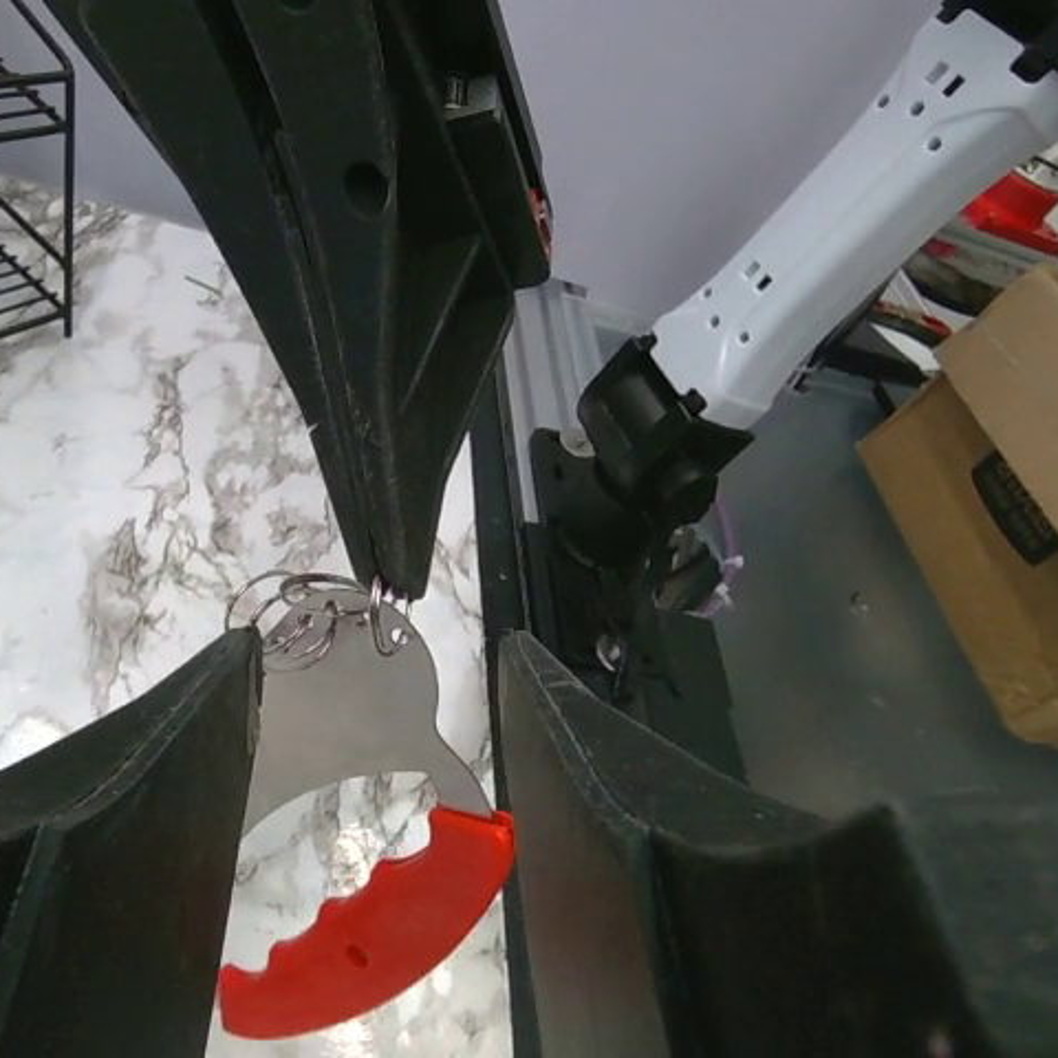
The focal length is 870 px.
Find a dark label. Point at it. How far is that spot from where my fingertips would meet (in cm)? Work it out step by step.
Where the fingertips would meet: pixel (376, 648), depth ~ 14.9 cm
Dark label: pixel (1017, 516), depth ~ 59.0 cm
Forward = object depth - fingertip depth = 59.0 - 14.9 = 44.1 cm
Right of the fingertips ~ 42.3 cm
Down from the fingertips ~ -3.4 cm
Distance = sqrt(forward**2 + right**2 + down**2) = sqrt(44.1**2 + 42.3**2 + (-3.4)**2) = 61.2 cm
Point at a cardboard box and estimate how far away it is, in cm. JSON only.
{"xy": [992, 468], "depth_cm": 61.4}
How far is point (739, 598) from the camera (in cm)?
59.5
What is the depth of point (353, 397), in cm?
16.8
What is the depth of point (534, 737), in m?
0.10
